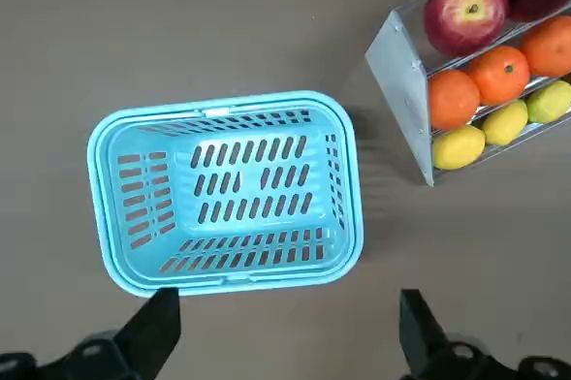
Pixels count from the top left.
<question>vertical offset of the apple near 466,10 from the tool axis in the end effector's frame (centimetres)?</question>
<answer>up 17.8 cm</answer>
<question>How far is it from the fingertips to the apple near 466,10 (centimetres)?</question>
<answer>32.1 cm</answer>
